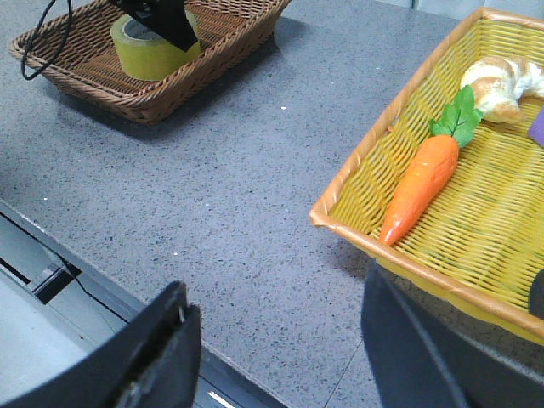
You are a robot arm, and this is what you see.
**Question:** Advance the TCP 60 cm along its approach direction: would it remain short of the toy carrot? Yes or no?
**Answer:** no

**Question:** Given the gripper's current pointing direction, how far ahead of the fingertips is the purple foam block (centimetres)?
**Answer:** 33.9

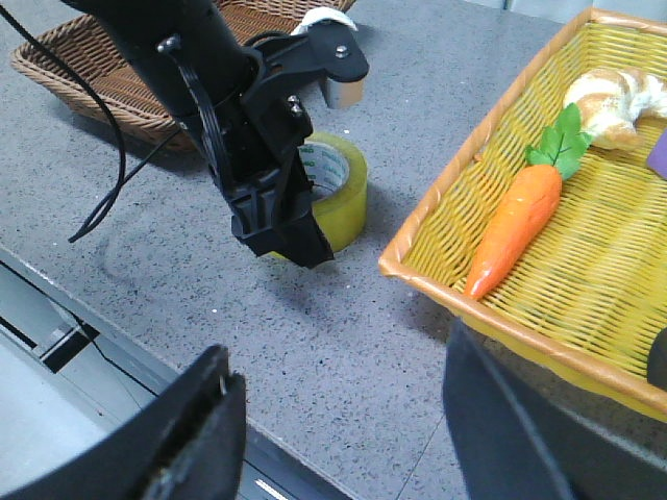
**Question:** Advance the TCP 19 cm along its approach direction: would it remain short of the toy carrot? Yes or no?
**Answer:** yes

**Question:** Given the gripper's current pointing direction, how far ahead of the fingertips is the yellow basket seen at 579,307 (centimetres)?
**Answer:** 22.5

